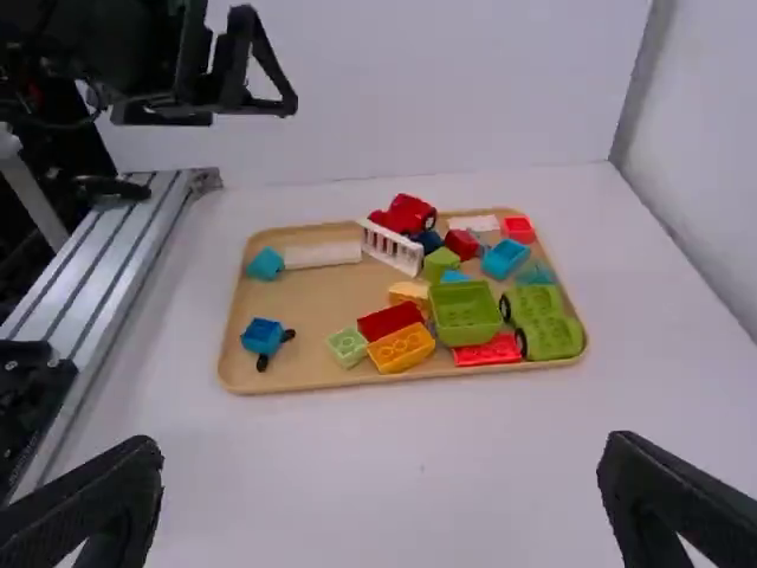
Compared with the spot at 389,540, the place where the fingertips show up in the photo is higher.
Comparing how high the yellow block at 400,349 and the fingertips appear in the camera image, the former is higher.
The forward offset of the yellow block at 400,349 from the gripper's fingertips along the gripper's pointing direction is 31.7 centimeters.
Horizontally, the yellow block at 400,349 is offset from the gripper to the right.
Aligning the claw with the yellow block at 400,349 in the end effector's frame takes 1.8 centimeters right and 18.1 centimeters down.
